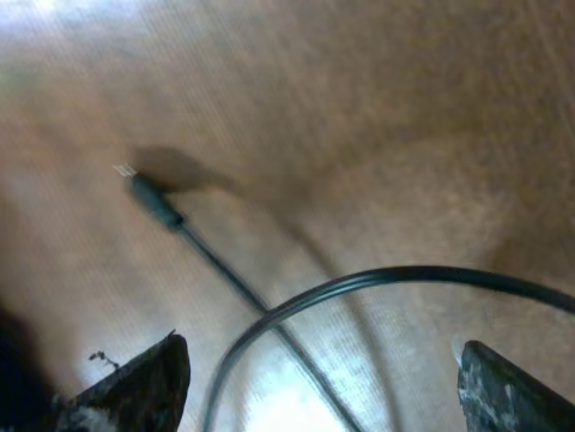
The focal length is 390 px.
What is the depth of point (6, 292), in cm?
14.6
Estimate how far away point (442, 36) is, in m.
0.10
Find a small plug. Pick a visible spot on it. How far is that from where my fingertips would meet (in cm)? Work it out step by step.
Where the fingertips would meet: at (326, 357), depth ≈ 9.5 cm
Small plug: at (147, 192), depth ≈ 12.1 cm
Forward = object depth − fingertip depth = 12.1 − 9.5 = 2.6 cm
Right of the fingertips ≈ -5.6 cm
Down from the fingertips ≈ -4.2 cm
Distance = √(forward² + right² + down²) = √(2.6² + (-5.6)² + (-4.2)²) = 7.5 cm
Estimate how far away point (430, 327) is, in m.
0.11
